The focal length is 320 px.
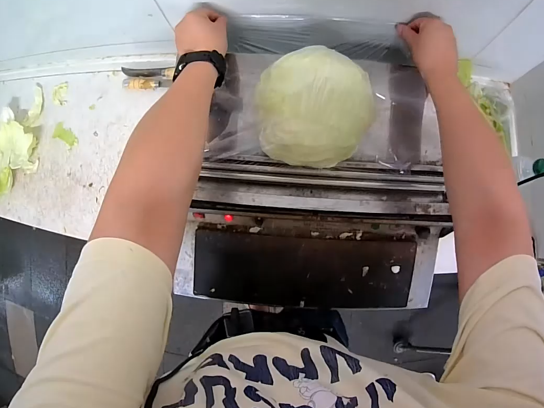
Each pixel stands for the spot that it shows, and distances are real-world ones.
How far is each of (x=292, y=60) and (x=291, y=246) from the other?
0.30m

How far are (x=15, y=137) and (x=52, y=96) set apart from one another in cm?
17.6

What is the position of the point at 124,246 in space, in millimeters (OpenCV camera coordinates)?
(-117, 37, 238)

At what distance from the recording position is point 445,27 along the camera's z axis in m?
0.38

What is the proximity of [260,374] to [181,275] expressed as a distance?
0.30m

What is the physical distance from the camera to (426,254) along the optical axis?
1.803 ft

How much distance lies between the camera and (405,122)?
483 millimetres

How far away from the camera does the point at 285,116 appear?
1.329 feet

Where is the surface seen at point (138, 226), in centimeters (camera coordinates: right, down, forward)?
(-11.6, 2.3, 26.7)

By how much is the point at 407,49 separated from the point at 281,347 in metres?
0.47

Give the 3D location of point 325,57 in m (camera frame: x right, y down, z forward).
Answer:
(0.072, -0.189, 0.387)

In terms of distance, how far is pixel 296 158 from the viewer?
17.10 inches

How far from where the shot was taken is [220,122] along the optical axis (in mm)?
508

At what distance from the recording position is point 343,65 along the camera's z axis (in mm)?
386

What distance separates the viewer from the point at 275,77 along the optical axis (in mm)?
402

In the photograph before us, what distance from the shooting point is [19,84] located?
717 millimetres

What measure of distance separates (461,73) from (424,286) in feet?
1.40
